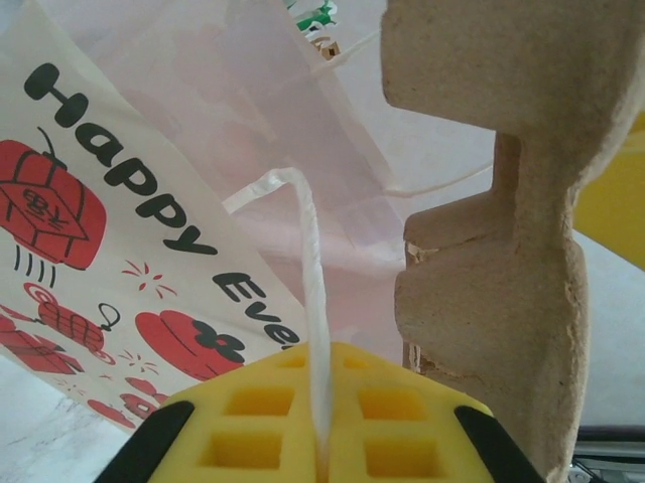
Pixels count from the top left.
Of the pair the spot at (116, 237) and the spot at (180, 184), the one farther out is the spot at (116, 237).
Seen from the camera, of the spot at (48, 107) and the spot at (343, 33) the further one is the spot at (343, 33).
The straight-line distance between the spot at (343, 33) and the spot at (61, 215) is 18.4 inches.
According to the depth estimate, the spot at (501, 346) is 3.8 inches from the camera.
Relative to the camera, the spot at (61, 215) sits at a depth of 5.4 inches.
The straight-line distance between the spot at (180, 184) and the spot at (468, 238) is 3.2 inches.
